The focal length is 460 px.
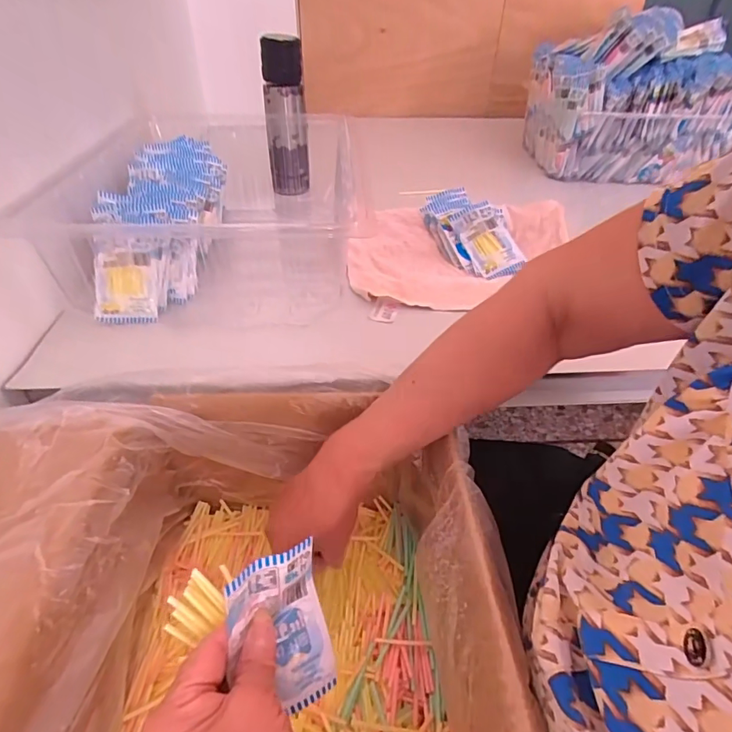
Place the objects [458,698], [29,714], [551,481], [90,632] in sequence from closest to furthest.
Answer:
[29,714], [90,632], [458,698], [551,481]

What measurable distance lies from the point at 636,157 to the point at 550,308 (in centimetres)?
77.8

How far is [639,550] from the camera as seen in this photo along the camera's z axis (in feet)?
0.837

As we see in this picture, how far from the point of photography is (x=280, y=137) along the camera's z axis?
781 millimetres

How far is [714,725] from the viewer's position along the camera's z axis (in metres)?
0.178

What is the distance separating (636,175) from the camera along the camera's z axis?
90.8cm

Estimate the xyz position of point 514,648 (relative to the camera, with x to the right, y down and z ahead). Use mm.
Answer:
(86, 163, 265)

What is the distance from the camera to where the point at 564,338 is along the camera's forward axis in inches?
12.96

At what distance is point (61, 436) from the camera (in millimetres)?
331

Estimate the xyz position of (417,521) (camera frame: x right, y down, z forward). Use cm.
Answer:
(5.1, 15.4, 45.6)

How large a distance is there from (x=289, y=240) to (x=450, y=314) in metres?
0.305

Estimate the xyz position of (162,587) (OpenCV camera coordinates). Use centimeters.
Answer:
(-19.0, 20.7, 42.7)

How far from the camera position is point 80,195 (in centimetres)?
52.4

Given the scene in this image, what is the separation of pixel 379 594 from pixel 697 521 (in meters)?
0.298

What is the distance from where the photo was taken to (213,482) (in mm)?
463

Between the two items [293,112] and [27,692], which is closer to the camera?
[27,692]

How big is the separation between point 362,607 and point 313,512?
13.1cm

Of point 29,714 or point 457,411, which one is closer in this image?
point 29,714

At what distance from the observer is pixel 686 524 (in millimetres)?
217

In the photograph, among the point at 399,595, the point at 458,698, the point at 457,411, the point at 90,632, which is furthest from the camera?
the point at 399,595

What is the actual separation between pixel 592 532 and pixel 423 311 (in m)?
0.309

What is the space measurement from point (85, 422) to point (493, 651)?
0.315m

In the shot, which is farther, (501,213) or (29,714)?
(501,213)
